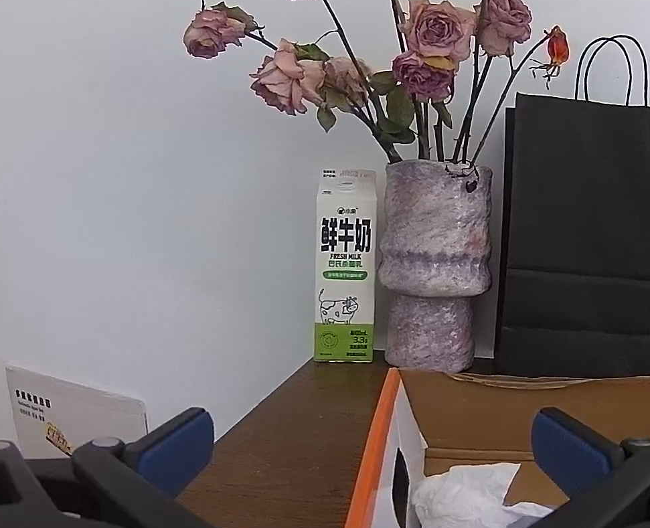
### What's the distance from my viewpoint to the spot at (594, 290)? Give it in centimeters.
49 cm

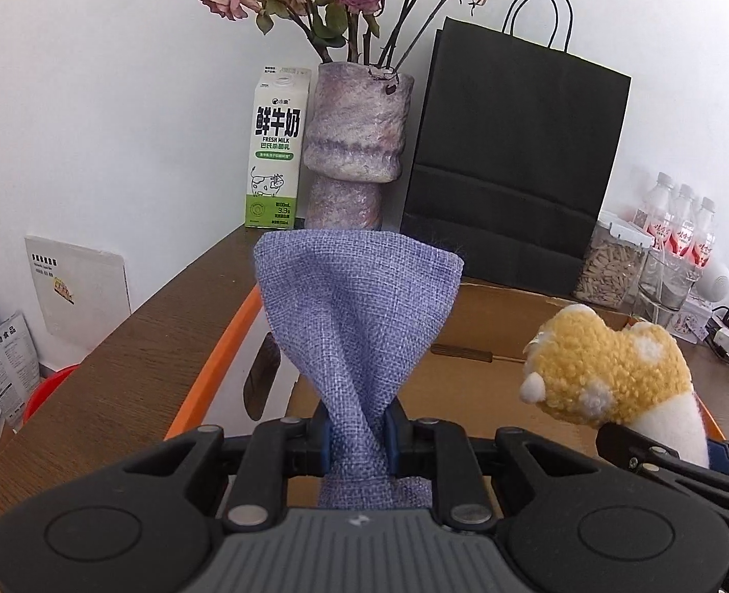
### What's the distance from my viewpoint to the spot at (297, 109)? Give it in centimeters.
46 cm

